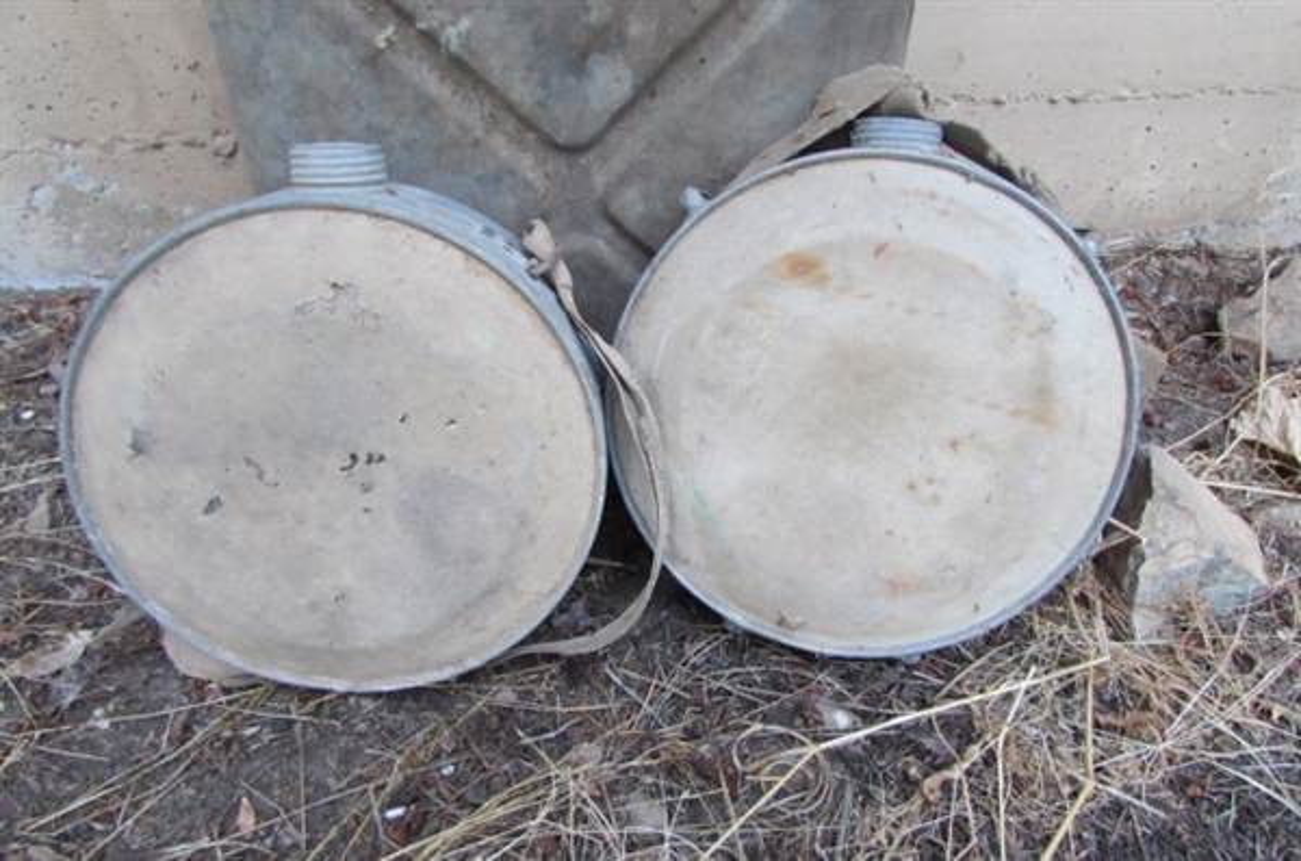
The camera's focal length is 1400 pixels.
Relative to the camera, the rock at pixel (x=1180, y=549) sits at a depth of 29.2 inches.
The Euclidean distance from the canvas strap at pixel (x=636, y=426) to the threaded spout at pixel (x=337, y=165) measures 7.2 inches.
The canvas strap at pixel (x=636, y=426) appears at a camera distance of 25.9 inches.
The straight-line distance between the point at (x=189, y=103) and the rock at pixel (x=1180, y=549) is 25.0 inches.
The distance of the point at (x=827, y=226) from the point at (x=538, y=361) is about 5.7 inches.
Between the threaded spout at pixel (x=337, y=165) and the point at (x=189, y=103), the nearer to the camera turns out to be the threaded spout at pixel (x=337, y=165).
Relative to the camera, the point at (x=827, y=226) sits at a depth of 25.2 inches.
